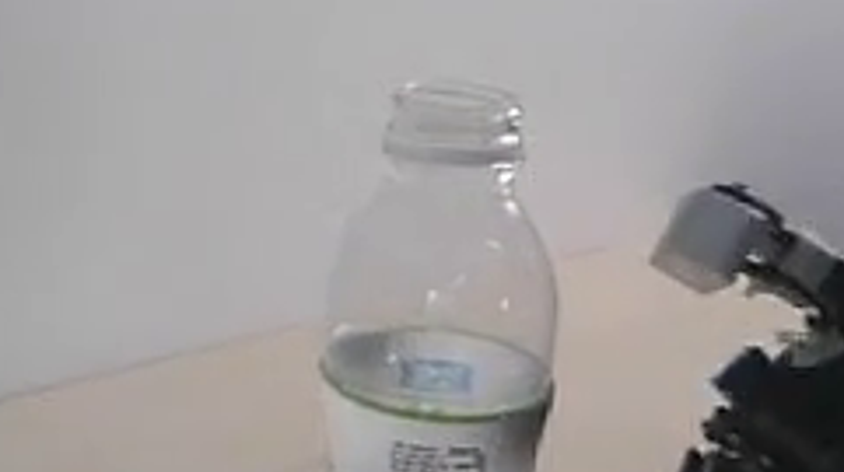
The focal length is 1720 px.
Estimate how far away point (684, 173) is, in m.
1.067
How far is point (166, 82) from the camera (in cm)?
77.8
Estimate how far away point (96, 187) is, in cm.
76.9
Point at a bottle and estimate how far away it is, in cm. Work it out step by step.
Location: (439, 291)
Opposite edges: (330, 312), (555, 312)
Size in pixels = 555 - 330 = 225 px
Real size ≈ 6.5 cm
Depth = focal length · real size / size in pixels = 1720 · 6.5 / 225 = 49.7 cm
